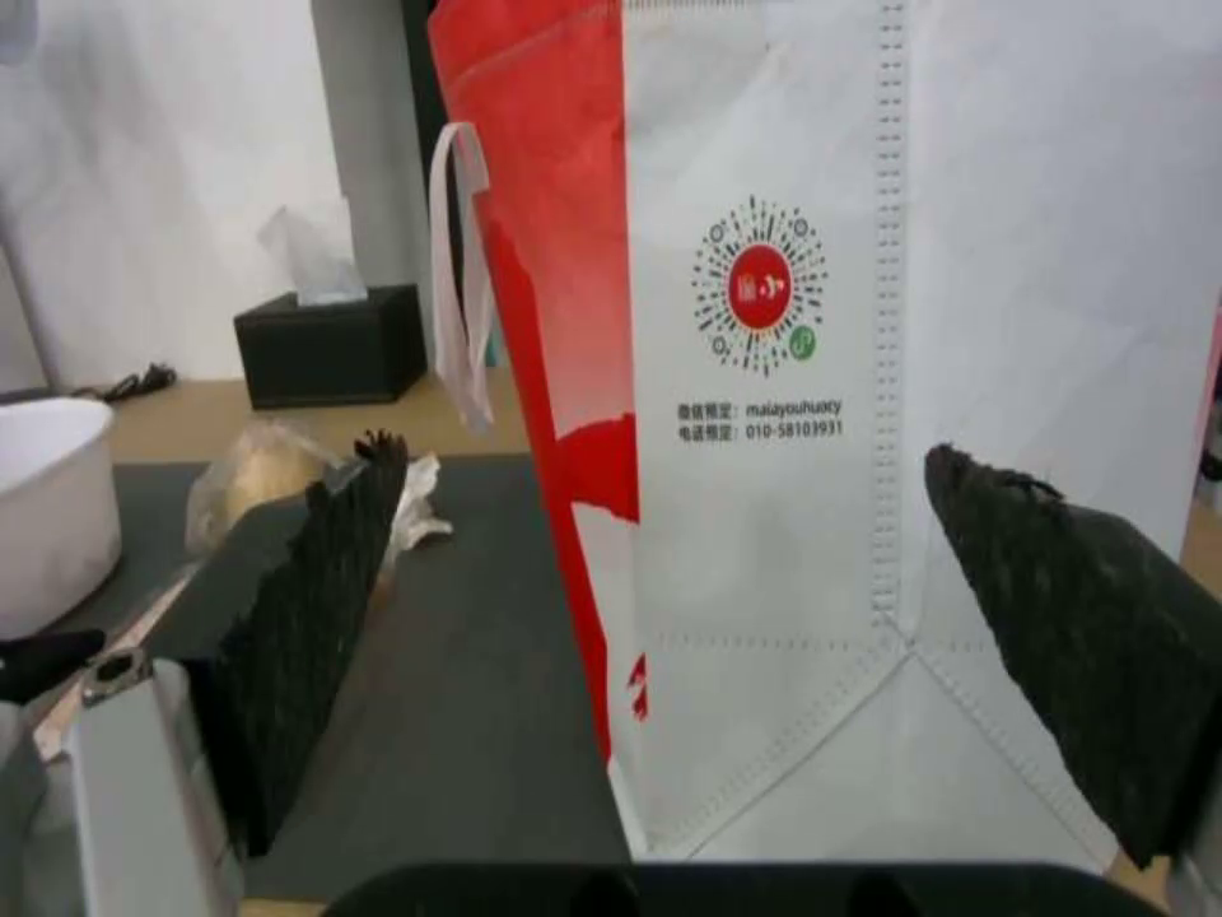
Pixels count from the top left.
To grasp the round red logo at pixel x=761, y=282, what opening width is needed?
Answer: about 2.1cm
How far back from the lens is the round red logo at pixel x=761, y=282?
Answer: about 21.4cm
